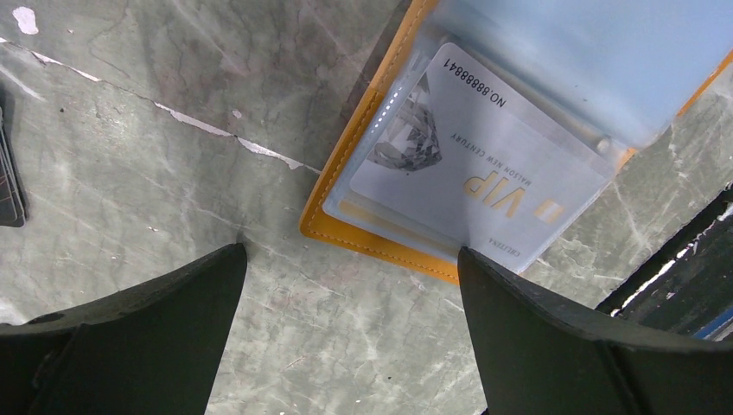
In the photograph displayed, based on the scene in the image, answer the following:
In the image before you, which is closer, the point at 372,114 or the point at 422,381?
the point at 372,114

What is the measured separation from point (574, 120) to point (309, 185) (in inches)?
3.76

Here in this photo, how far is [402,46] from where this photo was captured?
0.111 meters

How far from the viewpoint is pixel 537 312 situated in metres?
0.083

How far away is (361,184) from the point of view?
0.415 ft

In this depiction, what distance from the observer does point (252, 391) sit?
0.201 meters

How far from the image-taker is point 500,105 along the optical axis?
11.8 centimetres

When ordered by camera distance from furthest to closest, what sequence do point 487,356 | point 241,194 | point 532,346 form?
point 241,194 → point 487,356 → point 532,346

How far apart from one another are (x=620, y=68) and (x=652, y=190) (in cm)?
6.9

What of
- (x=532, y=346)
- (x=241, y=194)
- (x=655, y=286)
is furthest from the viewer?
(x=655, y=286)

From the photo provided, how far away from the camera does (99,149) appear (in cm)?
12.6

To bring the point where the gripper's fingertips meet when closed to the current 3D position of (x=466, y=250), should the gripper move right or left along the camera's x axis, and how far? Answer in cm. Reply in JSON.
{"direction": "right", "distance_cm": 4.4}

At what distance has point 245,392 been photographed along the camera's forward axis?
0.661ft

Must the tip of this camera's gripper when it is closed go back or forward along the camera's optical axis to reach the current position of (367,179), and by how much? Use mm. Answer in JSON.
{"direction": "back", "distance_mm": 24}

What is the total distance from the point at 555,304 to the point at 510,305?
1.2cm

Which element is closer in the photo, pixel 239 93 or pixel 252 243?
pixel 239 93

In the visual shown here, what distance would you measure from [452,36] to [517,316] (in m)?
0.078

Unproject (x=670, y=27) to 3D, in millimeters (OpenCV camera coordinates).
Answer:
(91, -55, 110)

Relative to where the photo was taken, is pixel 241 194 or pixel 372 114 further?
pixel 241 194

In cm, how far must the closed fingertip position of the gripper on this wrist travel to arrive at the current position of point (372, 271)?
2.1

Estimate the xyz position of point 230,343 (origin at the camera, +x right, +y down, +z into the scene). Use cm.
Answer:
(-6.6, 6.5, 18.1)

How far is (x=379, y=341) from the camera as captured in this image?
0.190 metres

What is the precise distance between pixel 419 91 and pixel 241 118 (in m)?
0.060

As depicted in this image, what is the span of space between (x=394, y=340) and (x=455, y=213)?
8.6cm

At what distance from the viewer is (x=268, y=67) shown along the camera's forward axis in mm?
117

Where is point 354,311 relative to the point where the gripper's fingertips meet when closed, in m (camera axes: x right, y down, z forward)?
(0.001, 0.031, 0.028)

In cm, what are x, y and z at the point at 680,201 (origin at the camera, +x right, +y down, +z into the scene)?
(13.7, -0.3, 16.1)
